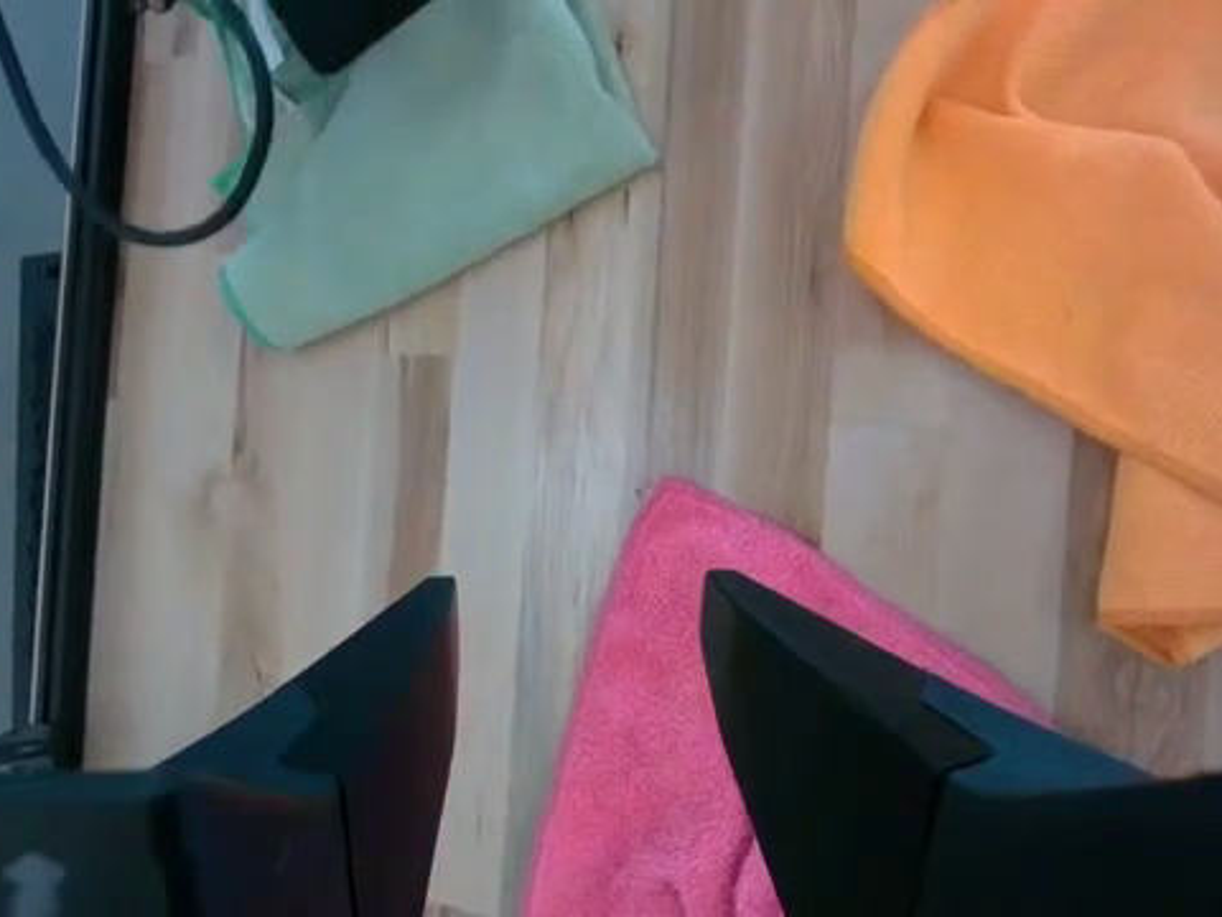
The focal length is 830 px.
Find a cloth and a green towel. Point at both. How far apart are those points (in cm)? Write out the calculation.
Cloth: pixel (647, 844), depth ≈ 35.6 cm
Green towel: pixel (472, 128), depth ≈ 40.6 cm
Difference across the image ≈ 34.0 cm
Depth difference = 40.6 − 35.6 = 5.0 cm
Straight-line distance = √(difference across the image² + depth difference²) = √(34.0² + 5.0²) = 34.4 cm
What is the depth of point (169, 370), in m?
0.474
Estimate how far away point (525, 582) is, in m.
0.392
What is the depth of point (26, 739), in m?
0.476
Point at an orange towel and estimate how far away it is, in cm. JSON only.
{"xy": [1078, 202], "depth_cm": 30.1}
